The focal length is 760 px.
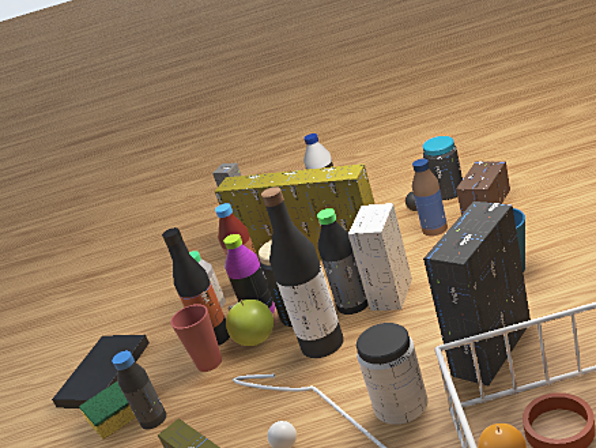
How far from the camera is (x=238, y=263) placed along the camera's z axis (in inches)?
53.66

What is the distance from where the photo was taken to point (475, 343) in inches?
42.11

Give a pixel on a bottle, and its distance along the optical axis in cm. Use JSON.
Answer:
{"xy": [301, 282], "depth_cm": 119.9}

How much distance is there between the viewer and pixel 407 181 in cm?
172.7

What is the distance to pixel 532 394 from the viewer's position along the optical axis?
3.491 ft

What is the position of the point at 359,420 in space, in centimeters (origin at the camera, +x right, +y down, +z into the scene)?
(9.2, 29.0, 112.0)

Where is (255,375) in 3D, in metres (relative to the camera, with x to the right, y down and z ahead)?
(-0.071, 0.252, 1.273)

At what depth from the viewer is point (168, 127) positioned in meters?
2.521

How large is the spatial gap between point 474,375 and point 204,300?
0.491 m

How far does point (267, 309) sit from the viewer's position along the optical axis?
1339 mm

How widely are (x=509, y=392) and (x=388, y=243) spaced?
33.0 cm

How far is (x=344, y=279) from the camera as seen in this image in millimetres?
1316

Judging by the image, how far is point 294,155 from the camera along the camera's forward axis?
2033 mm

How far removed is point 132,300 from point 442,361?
819 mm

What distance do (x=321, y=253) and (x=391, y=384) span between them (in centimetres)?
32.3

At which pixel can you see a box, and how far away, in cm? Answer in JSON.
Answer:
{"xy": [478, 288], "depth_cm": 104.0}
